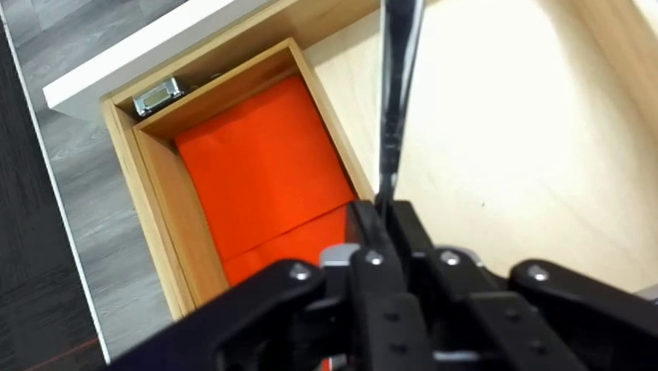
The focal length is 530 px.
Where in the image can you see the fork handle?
(401,30)

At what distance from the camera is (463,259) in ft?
0.43

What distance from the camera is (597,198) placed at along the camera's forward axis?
414 mm

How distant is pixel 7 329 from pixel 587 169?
150.5 cm

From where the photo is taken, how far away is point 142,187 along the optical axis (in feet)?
1.35

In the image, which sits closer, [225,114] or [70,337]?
[225,114]

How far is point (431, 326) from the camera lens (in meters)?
0.13

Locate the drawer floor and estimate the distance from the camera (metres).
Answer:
(516, 140), 0.433 metres

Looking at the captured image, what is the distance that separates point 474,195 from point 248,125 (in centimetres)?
19.8

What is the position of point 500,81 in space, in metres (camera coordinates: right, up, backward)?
(0.137, 0.083, -0.441)

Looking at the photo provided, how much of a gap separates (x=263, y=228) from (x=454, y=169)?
0.540 feet

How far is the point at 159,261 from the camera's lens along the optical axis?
15.72 inches

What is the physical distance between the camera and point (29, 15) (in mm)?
1542

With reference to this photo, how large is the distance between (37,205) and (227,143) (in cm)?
120.0

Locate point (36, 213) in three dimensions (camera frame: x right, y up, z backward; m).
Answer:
(-0.813, -0.077, -1.424)

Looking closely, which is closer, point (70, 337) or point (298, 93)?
point (298, 93)

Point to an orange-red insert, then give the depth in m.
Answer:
(262, 169), 0.460 m

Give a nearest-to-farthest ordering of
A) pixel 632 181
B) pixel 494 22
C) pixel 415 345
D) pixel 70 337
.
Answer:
pixel 415 345, pixel 632 181, pixel 494 22, pixel 70 337

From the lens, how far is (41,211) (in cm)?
142.0

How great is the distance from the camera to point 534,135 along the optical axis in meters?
0.43
